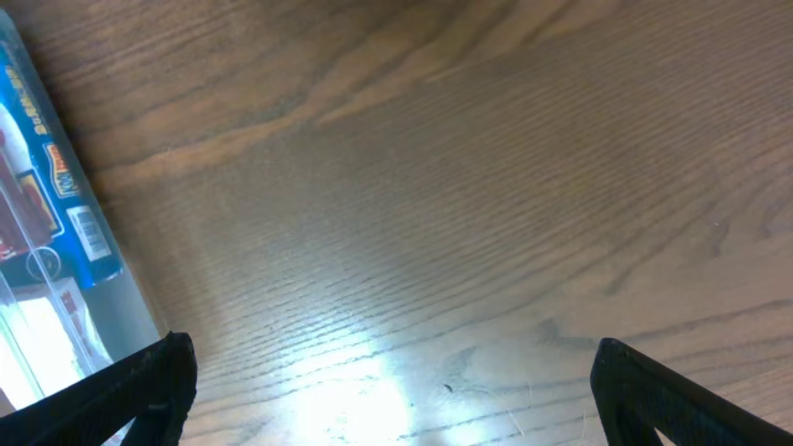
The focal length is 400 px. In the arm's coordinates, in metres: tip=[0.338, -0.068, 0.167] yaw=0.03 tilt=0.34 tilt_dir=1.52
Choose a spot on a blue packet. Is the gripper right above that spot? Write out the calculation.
Blue packet: pixel (78, 254)
Going straight down, the gripper lands at: (386, 247)
Gap right in the image: about -0.186 m
Gap up in the image: about 0.000 m
Image right, in the arm's axes = (cos(yaw), sin(yaw)) = (cos(0.03), sin(0.03)) = (1.000, 0.030)
Image up, in the arm's axes = (-sin(yaw), cos(yaw)) = (-0.030, 1.000)
Move = gap right * image right + gap up * image up = -0.186 * (1.000, 0.030) + 0.000 * (-0.030, 1.000) = (-0.186, -0.006) m
Goal = tip + move = (0.338, -0.068) + (-0.186, -0.006) = (0.152, -0.074) m
Length of the move = sqrt((-0.186)^2 + (-0.006)^2) = 0.186 m
Lined up (within 0.02 m)? 0.186 >= 0.02, so no
